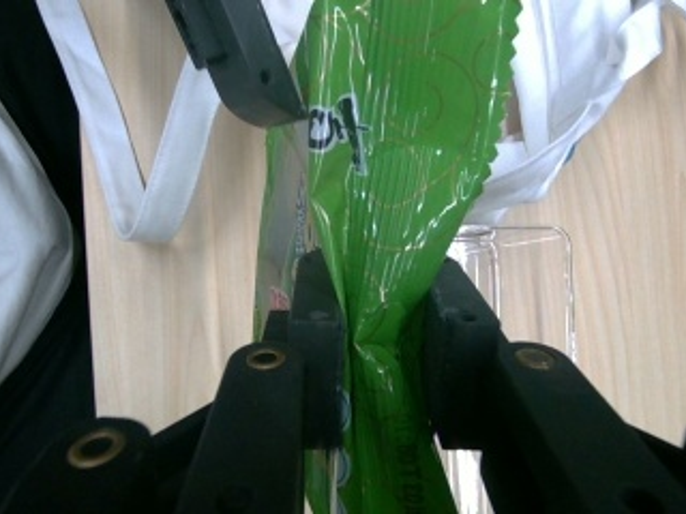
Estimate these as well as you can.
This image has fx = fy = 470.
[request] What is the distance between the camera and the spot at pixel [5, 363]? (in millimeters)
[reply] 328 millimeters
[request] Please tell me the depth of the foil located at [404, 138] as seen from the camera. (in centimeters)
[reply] 6.7 centimeters
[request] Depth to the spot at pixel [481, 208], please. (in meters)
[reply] 0.245 meters
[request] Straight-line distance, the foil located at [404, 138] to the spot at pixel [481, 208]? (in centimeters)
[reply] 18.9 centimeters
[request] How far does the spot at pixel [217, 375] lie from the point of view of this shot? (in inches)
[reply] 11.6 inches
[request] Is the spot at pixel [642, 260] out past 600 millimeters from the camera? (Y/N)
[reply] N
